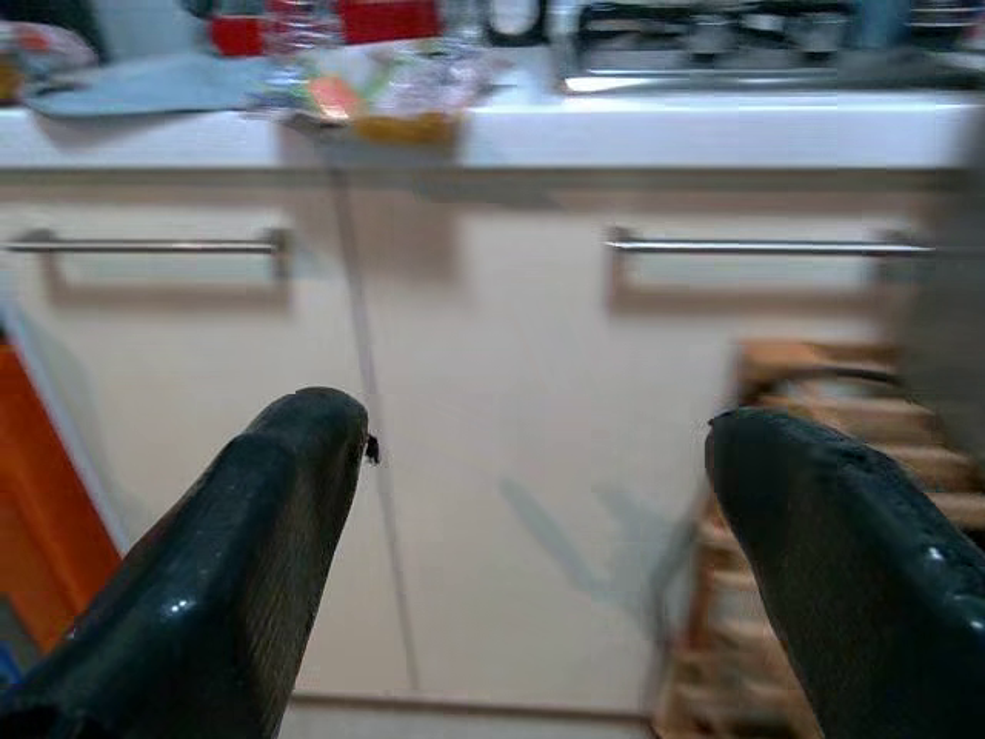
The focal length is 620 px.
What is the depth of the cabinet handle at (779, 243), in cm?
39.5
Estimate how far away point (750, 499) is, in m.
0.092
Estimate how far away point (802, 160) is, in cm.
39.2
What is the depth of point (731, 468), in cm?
9.7
